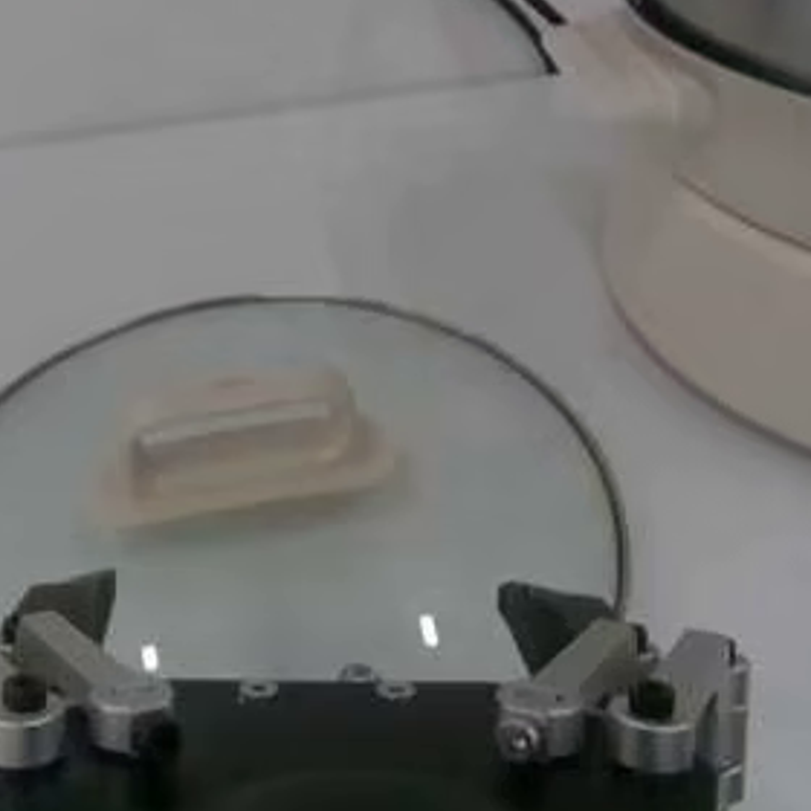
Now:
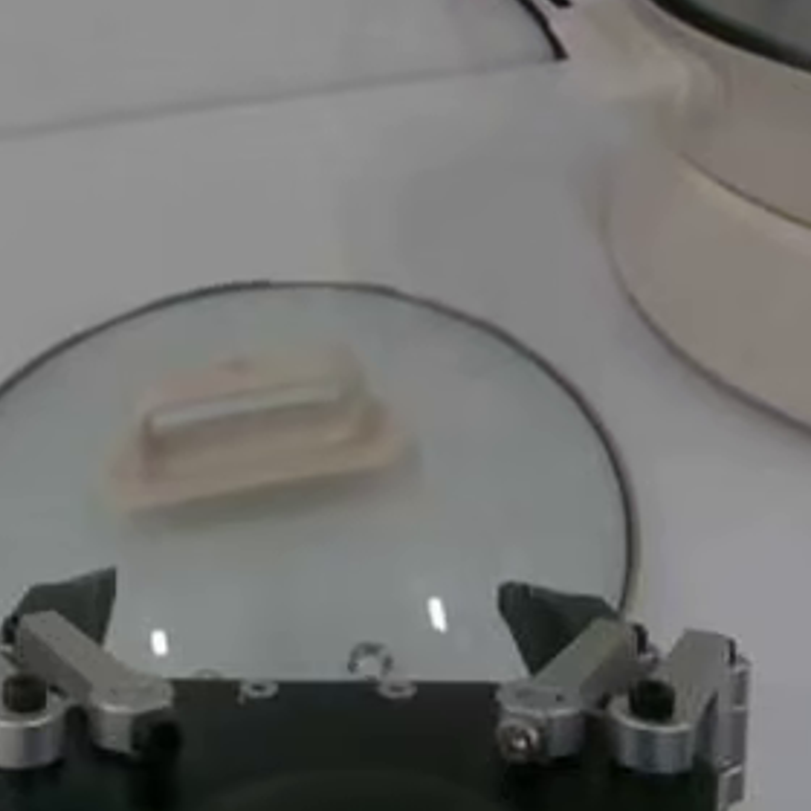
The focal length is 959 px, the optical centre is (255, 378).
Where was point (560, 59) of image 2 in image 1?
[552, 73]
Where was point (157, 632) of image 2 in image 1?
[148, 648]
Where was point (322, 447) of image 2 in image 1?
[314, 464]
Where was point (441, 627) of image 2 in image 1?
[432, 642]
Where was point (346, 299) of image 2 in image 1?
[338, 314]
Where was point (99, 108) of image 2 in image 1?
[94, 121]
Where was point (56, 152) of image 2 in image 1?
[50, 164]
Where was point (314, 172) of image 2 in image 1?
[307, 186]
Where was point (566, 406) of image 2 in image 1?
[558, 424]
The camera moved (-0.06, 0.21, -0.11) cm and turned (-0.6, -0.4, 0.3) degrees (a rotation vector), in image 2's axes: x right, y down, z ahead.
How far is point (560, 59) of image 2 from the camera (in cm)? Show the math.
Match in image 1: (552, 73)
Lens distortion: small
Corrected for the turn = (552, 73) rotated by (0.6, 0.4, -0.3) degrees = (559, 60)
Shift in x = 559 − 560 = -1 px, too small to triangulate
Depth by eye ≈ 65.8 cm
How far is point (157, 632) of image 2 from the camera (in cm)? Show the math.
Match in image 1: (148, 648)
Lens distortion: small
Corrected for the turn = (148, 648) rotated by (0.6, 0.4, -0.3) degrees = (156, 638)
Shift in y = 638 − 632 = 6 px, too small to triangulate
Depth by eye ≈ 32.4 cm
